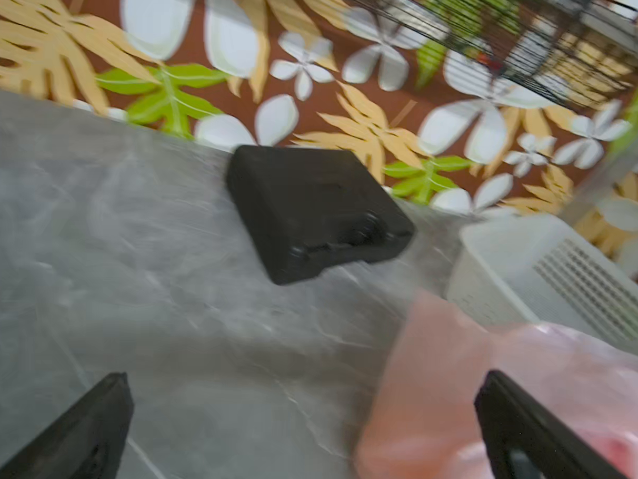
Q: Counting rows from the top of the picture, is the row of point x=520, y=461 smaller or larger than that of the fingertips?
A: Larger
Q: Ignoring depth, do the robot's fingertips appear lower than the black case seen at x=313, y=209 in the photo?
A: Yes
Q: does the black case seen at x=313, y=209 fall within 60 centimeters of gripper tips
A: Yes
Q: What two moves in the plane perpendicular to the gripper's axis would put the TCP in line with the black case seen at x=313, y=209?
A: Right 1.4 centimeters; down 12.6 centimeters
